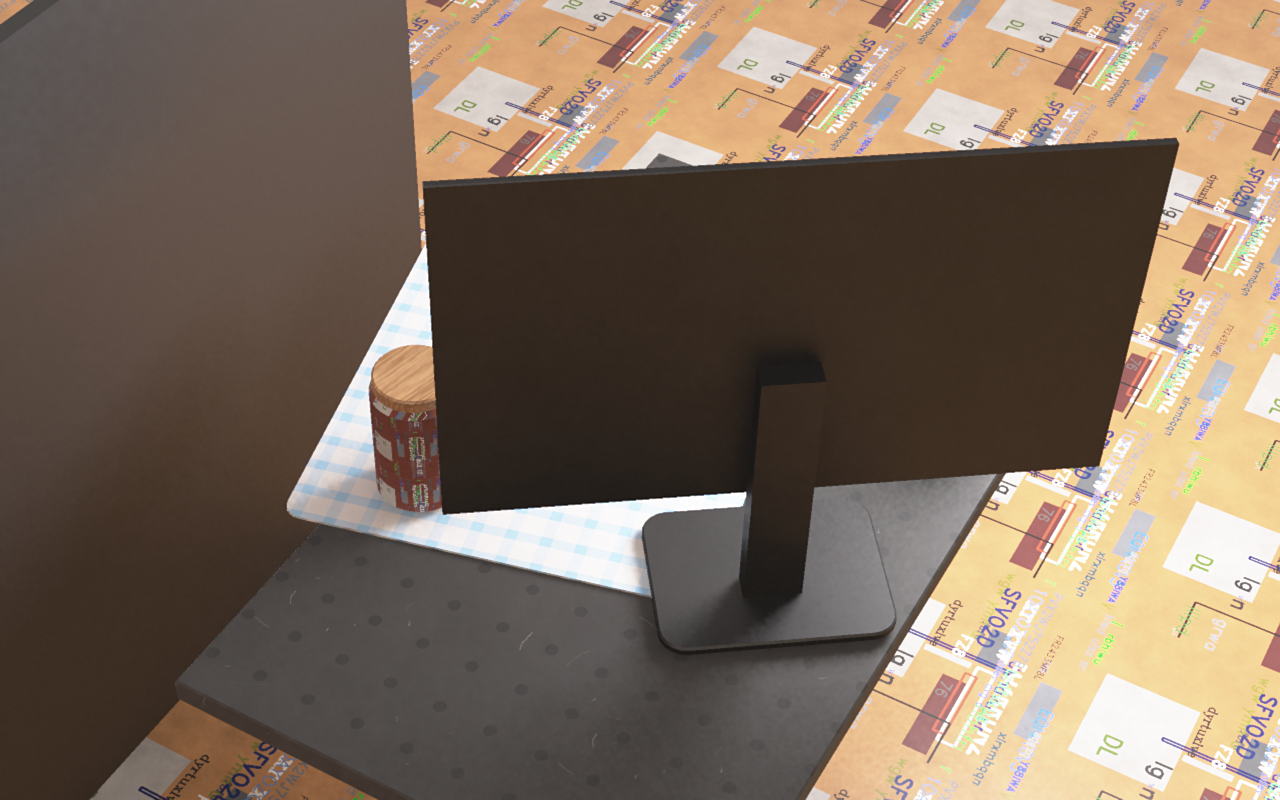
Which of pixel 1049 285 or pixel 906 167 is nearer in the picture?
pixel 906 167

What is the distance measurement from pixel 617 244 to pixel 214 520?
104.9cm

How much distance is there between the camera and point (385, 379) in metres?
1.973

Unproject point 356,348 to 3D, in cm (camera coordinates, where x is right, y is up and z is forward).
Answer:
(-36.1, 6.6, 274.5)

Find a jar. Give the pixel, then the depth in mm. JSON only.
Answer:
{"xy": [405, 428], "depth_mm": 1971}

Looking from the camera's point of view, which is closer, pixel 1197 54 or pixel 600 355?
pixel 600 355

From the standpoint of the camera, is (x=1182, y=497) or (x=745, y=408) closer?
(x=745, y=408)

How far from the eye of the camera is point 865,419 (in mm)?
1869

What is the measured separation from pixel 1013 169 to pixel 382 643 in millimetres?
708

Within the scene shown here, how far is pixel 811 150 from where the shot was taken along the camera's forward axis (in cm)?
348.9

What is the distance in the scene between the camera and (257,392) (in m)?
2.562

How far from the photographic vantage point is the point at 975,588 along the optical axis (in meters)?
2.829

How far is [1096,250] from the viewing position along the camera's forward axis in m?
1.763

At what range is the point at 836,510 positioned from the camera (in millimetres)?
2058

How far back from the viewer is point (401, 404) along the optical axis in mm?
1955

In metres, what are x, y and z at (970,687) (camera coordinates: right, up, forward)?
(0.416, -0.362, 2.711)

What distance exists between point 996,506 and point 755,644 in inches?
42.07

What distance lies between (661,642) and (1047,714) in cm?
90.2
